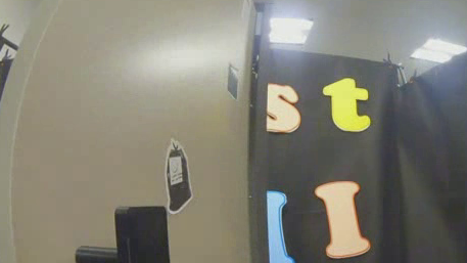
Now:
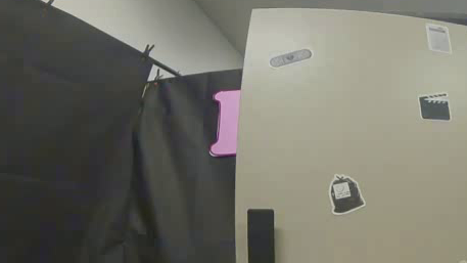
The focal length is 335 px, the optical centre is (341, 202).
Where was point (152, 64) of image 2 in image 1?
[3, 44]
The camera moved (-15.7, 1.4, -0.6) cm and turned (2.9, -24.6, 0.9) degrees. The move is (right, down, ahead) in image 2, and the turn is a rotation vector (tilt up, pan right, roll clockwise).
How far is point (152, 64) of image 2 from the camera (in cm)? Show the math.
Same point in image 1: (3, 44)
Lens distortion: too large to triangulate
Depth ≈ 132.3 cm
